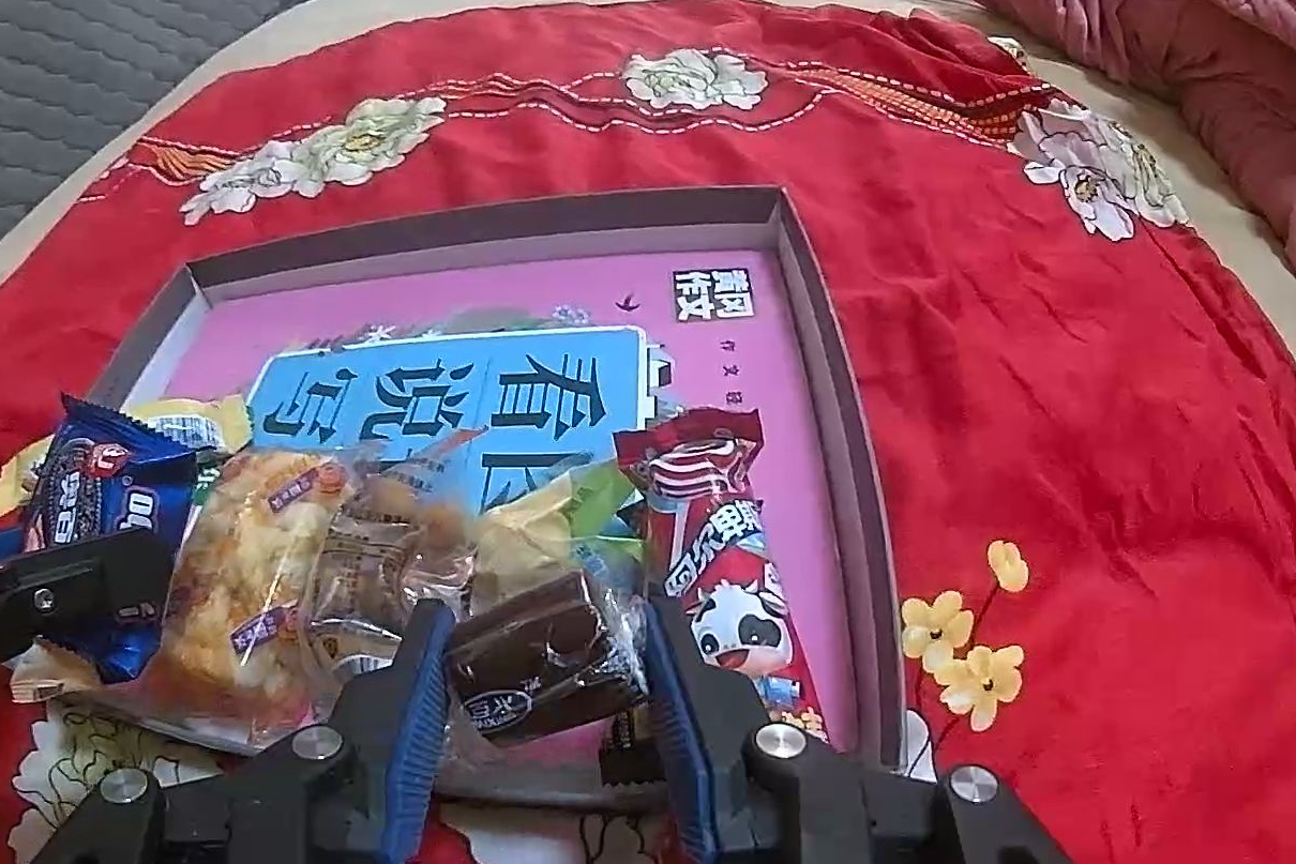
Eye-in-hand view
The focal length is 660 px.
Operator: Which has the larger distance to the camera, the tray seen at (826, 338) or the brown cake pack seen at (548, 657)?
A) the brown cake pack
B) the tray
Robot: B
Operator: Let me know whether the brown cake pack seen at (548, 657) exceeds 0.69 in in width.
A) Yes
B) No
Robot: A
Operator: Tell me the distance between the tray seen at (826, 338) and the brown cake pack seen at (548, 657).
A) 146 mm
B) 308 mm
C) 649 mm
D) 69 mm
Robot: A
